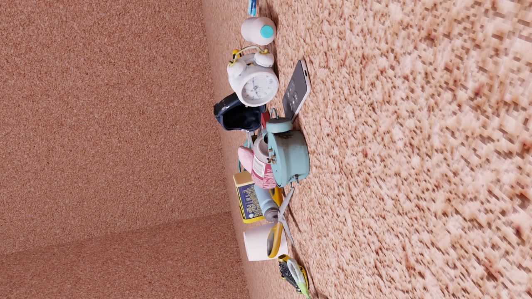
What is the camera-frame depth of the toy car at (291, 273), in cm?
73.4
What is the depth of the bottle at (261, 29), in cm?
63.9
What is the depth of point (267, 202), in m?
0.877
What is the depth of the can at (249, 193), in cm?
102.4
